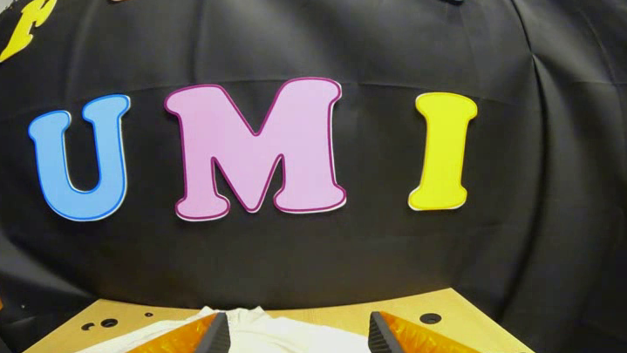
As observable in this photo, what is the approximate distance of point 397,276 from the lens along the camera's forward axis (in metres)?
0.66

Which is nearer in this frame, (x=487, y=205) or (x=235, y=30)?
(x=235, y=30)

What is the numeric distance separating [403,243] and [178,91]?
26.01 inches

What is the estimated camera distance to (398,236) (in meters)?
0.65

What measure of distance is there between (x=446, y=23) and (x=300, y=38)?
0.43 meters

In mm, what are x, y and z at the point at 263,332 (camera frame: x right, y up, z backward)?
(-101, -372, -498)

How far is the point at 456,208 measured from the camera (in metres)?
0.67

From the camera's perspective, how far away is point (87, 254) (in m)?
0.53

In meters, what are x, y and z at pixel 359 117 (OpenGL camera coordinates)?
(0.103, 0.149, -0.601)

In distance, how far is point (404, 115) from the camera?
0.62 metres

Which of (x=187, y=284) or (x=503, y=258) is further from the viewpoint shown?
(x=503, y=258)

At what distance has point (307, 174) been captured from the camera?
0.59 metres

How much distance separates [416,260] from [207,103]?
66.0 centimetres

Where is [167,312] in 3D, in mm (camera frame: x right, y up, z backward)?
(-376, -397, -574)

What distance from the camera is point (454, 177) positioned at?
649mm

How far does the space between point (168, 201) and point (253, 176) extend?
20.5 cm

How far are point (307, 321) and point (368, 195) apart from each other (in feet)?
1.20

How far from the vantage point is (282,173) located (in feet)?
1.93

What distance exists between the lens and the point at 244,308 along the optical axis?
2.012ft

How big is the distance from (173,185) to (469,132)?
73.8 centimetres

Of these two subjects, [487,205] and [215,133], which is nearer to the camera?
[215,133]
